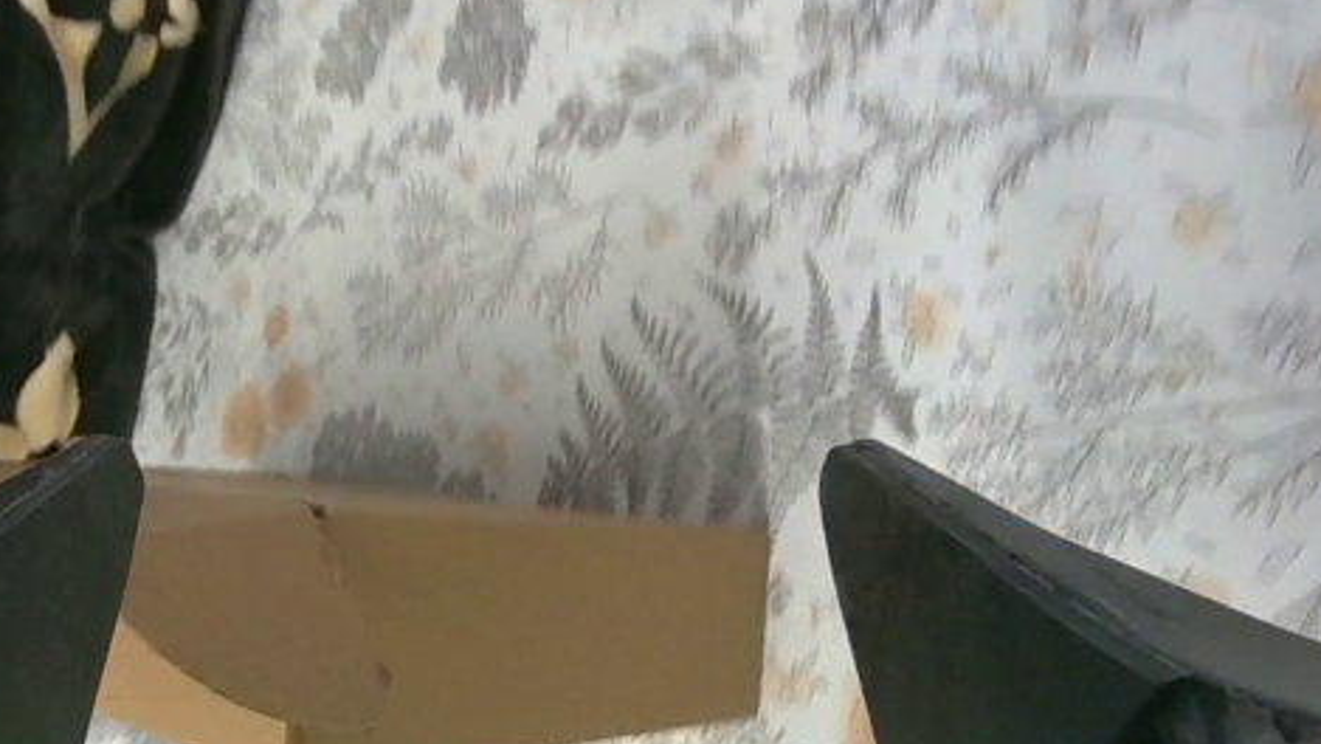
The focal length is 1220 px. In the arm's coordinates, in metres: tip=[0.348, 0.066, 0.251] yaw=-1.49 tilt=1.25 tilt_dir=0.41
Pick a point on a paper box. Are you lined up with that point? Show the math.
Paper box: at (477, 666)
Spot straight below the gripper: (1139, 541)
Gap right in the picture ~ -0.116 m
Gap up in the picture ~ -0.030 m
Picture right, in the arm's axes = (cos(yaw), sin(yaw)) = (cos(-1.49), sin(-1.49)) = (0.081, -0.997)
Picture up, in the arm's axes = (-sin(yaw), cos(yaw)) = (0.997, 0.081)
Move = gap right * picture right + gap up * picture up = -0.116 * (0.081, -0.997) + (-0.030) * (0.997, 0.081) = (-0.039, 0.113) m
New position = tip + move = (0.348, 0.066) + (-0.039, 0.113) = (0.309, 0.179) m
Length of the move = sqrt((-0.039)**2 + 0.113**2) = 0.120 m
Lined up (within 0.02 m)? 0.120 >= 0.02, so no
